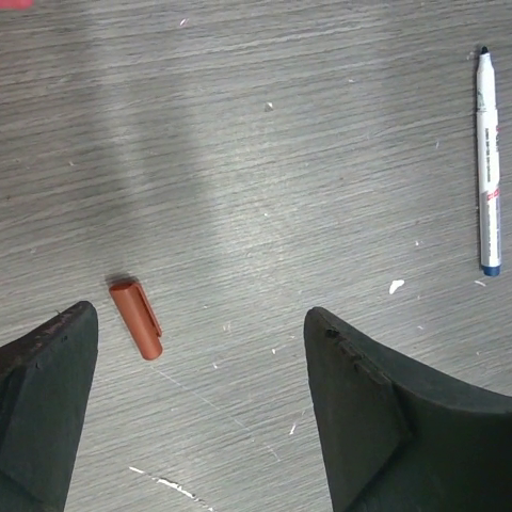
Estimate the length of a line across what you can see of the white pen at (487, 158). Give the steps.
Physical size: about 13.0 cm
Edge pixels: (485, 47), (491, 275)
Apparent size = sqrt((491 - 485)^2 + (275 - 47)^2) = 228 px
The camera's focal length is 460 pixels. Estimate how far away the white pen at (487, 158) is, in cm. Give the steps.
Depth = focal length * physical size / apparent size = 460 * 13.0 / 228 = 26.2 cm
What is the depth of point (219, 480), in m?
0.273
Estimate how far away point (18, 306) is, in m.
0.210
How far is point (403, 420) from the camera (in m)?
0.074
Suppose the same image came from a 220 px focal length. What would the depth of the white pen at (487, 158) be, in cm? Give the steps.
Depth = focal length * physical size / apparent size = 220 * 13.0 / 228 = 12.5 cm
